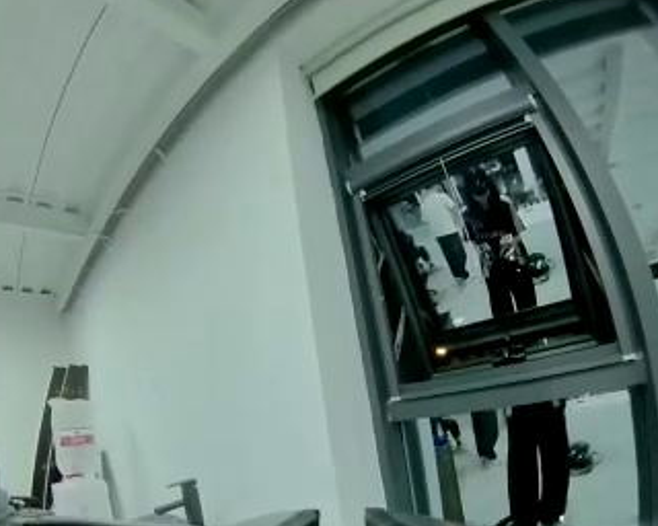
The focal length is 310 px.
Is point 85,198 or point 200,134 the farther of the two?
point 85,198

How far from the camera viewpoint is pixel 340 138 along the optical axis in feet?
4.618

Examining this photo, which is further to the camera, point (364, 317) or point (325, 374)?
point (364, 317)

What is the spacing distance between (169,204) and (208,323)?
84.3 cm

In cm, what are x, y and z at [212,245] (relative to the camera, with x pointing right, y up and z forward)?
(-45.1, 8.1, 121.2)

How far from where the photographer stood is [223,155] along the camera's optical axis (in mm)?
1357

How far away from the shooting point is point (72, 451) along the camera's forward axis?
118.5 cm

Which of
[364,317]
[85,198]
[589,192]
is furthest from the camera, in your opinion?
[85,198]

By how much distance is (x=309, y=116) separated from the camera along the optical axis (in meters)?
1.320

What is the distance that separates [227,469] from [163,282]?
94.9 cm

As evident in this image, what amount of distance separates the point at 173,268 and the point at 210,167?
0.483m

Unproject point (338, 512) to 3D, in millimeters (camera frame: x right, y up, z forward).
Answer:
(20, -605, 598)

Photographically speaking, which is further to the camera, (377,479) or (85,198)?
(85,198)

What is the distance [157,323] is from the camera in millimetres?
1391

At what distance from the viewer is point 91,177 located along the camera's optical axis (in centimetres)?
202.9

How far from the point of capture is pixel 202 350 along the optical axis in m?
1.094

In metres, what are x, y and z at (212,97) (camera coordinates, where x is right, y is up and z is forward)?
(-0.607, 0.910, 1.634)

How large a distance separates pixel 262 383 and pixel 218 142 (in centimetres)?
110.8

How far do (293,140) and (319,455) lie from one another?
101.3 cm

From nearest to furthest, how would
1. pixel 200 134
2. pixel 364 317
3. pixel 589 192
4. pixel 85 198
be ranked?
1. pixel 589 192
2. pixel 364 317
3. pixel 200 134
4. pixel 85 198

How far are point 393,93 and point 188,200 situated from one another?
1.089 m

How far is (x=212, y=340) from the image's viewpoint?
41.91 inches

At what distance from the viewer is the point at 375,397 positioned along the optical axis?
887 mm
